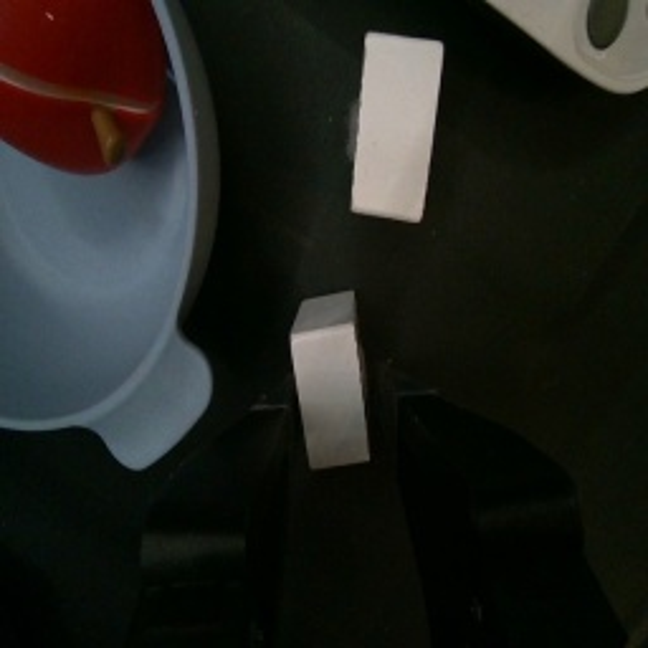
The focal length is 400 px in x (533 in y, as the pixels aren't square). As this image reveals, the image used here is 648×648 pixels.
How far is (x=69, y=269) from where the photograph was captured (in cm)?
15.5
